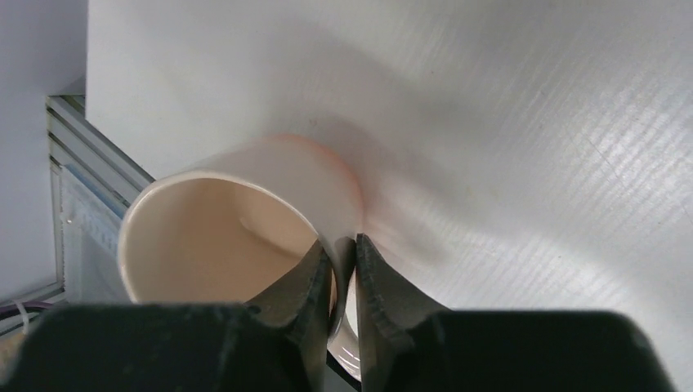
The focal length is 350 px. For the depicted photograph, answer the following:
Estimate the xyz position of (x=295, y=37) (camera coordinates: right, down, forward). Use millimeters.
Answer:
(-28, -89, 192)

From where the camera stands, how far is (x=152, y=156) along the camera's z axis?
0.288m

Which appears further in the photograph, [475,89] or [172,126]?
[172,126]

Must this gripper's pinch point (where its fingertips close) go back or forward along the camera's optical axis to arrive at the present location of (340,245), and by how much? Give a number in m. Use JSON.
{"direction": "back", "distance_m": 0.024}

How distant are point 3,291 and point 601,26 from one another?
617 mm

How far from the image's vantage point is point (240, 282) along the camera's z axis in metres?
0.173

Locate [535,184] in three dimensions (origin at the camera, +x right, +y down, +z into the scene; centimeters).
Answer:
(8.3, -0.7, 15.5)

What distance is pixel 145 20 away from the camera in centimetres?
24.7

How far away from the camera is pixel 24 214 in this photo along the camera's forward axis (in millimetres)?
394

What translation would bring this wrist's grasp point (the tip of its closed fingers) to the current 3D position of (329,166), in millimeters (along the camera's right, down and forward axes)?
(-7, -34, 27)

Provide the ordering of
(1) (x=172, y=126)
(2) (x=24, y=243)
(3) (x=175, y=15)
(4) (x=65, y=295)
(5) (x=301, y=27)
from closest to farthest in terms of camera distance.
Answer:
(5) (x=301, y=27), (3) (x=175, y=15), (1) (x=172, y=126), (2) (x=24, y=243), (4) (x=65, y=295)

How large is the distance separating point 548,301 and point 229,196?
0.537 ft

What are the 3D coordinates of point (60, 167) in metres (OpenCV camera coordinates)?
(-0.309, -0.034, 0.375)

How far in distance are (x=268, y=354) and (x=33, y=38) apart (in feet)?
1.326

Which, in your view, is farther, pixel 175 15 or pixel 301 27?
pixel 175 15

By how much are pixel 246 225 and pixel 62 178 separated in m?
0.319

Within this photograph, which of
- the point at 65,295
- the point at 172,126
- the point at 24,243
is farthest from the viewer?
the point at 65,295

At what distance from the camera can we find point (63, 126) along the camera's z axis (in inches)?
13.59

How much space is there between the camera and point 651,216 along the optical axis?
0.138 metres

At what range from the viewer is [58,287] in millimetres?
475

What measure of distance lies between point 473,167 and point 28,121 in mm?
416

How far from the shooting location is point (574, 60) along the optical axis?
0.136 meters

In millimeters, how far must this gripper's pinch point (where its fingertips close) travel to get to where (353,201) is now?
32

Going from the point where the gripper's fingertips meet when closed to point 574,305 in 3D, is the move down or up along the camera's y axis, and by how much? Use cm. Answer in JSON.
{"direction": "down", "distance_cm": 3.2}

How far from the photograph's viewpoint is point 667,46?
4.81 inches

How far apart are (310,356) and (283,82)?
0.569 ft

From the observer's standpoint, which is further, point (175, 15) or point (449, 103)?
point (175, 15)
